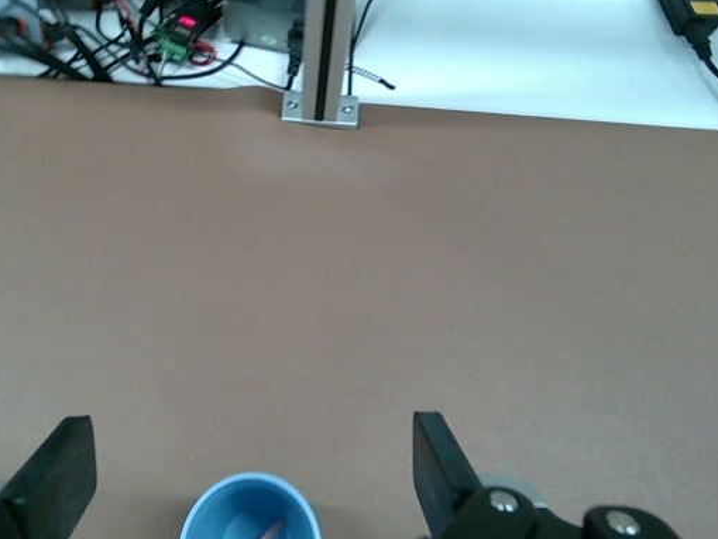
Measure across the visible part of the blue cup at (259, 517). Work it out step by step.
Actual size ≈ 7.2 cm
Opposite edges: (188, 517), (315, 517)
Apparent size = 315 - 188 = 127 px
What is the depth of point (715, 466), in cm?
41.9
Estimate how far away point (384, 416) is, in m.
0.431
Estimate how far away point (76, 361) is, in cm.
44.8
